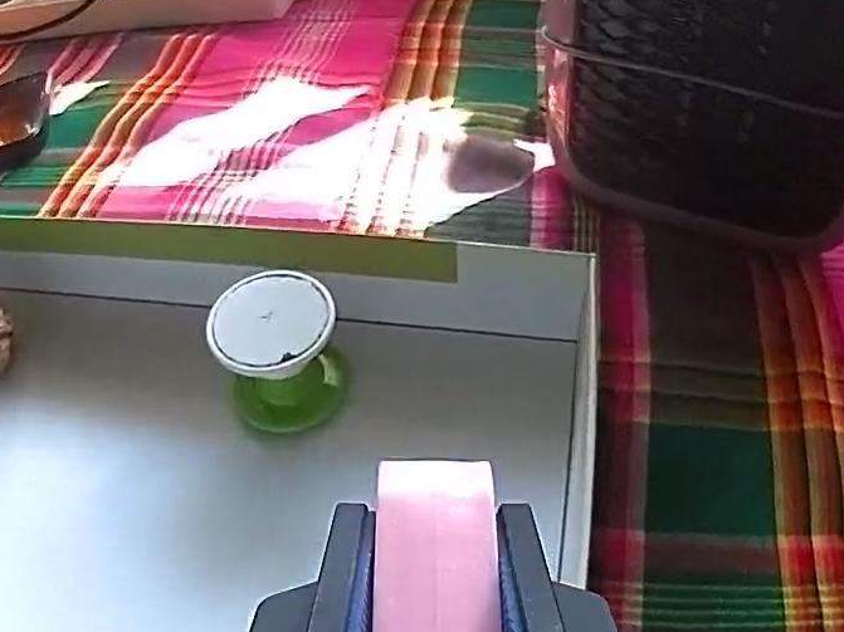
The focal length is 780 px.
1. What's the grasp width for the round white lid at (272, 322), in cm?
3.4 cm
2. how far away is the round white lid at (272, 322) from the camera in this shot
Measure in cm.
19.5 cm
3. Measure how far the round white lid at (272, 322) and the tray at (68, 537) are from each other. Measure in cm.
8.3 cm
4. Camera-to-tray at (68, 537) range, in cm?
19.1 cm
